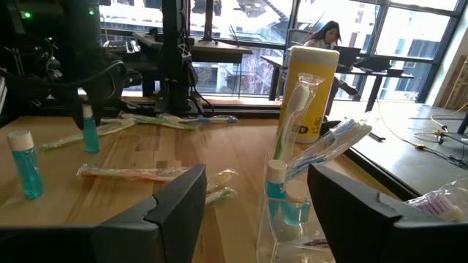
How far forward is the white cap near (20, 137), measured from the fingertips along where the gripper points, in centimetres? 17.2 cm
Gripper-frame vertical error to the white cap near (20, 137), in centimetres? 5.4 cm down
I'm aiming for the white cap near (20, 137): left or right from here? left
